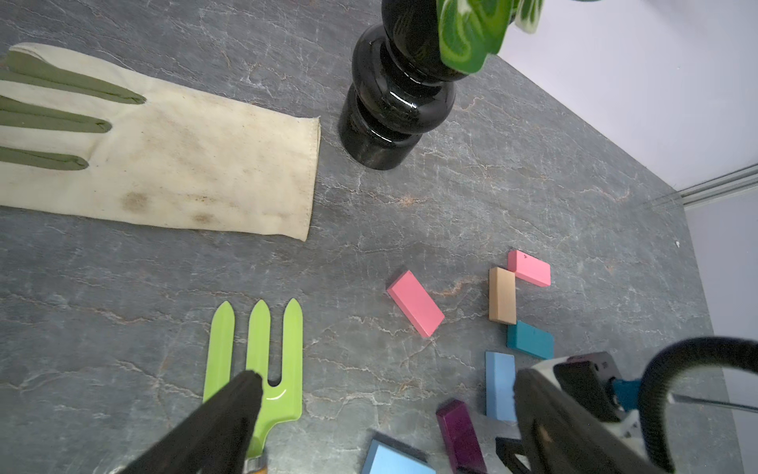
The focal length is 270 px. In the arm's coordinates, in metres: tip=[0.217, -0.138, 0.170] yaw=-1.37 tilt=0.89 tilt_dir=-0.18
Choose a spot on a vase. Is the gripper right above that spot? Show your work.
Vase: at (401, 94)
Going straight down, the gripper lands at: (305, 354)
Offset right in the image ≈ 0.045 m
Offset up in the image ≈ 0.198 m
Image right, in the arm's axes = (cos(yaw), sin(yaw)) = (cos(-1.37), sin(-1.37)) = (0.199, -0.980)
Image up, in the arm's axes = (-sin(yaw), cos(yaw)) = (0.980, 0.199)
Move = offset right * image right + offset up * image up = 0.045 * (0.199, -0.980) + 0.198 * (0.980, 0.199) = (0.203, -0.005) m
New position = tip + move = (0.217, -0.138) + (0.203, -0.005) = (0.420, -0.143) m
Distance to move = sqrt(0.203^2 + (-0.005)^2) = 0.203 m
Lined up (within 0.02 m)? 0.203 >= 0.02, so no
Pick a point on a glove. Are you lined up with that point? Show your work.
Glove: at (119, 145)
Going straight down, the gripper lands at: (305, 354)
Offset right in the image ≈ -0.161 m
Offset up in the image ≈ 0.149 m
Image right, in the arm's axes = (cos(yaw), sin(yaw)) = (cos(-1.37), sin(-1.37)) = (0.199, -0.980)
Image up, in the arm's axes = (-sin(yaw), cos(yaw)) = (0.980, 0.199)
Move = offset right * image right + offset up * image up = -0.161 * (0.199, -0.980) + 0.149 * (0.980, 0.199) = (0.114, 0.187) m
New position = tip + move = (0.217, -0.138) + (0.114, 0.187) = (0.331, 0.049) m
Distance to move = sqrt(0.114^2 + 0.187^2) = 0.219 m
Lined up (within 0.02 m)? 0.219 >= 0.02, so no
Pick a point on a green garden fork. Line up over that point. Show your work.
Green garden fork: at (282, 397)
Going straight down, the gripper lands at: (305, 354)
Offset right in the image ≈ -0.016 m
Offset up in the image ≈ -0.029 m
Image right, in the arm's axes = (cos(yaw), sin(yaw)) = (cos(-1.37), sin(-1.37)) = (0.199, -0.980)
Image up, in the arm's axes = (-sin(yaw), cos(yaw)) = (0.980, 0.199)
Move = offset right * image right + offset up * image up = -0.016 * (0.199, -0.980) + (-0.029) * (0.980, 0.199) = (-0.032, 0.010) m
New position = tip + move = (0.217, -0.138) + (-0.032, 0.010) = (0.185, -0.128) m
Distance to move = sqrt((-0.032)^2 + 0.010^2) = 0.034 m
Lined up before moving (within 0.02 m)? 0.034 >= 0.02, so no
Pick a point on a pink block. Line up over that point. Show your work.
Pink block: at (417, 305)
Going straight down, the gripper lands at: (305, 354)
Offset right in the image ≈ 0.103 m
Offset up in the image ≈ 0.041 m
Image right, in the arm's axes = (cos(yaw), sin(yaw)) = (cos(-1.37), sin(-1.37)) = (0.199, -0.980)
Image up, in the arm's axes = (-sin(yaw), cos(yaw)) = (0.980, 0.199)
Move = offset right * image right + offset up * image up = 0.103 * (0.199, -0.980) + 0.041 * (0.980, 0.199) = (0.061, -0.093) m
New position = tip + move = (0.217, -0.138) + (0.061, -0.093) = (0.278, -0.231) m
Distance to move = sqrt(0.061^2 + (-0.093)^2) = 0.111 m
Lined up before moving (within 0.02 m)? 0.111 >= 0.02, so no
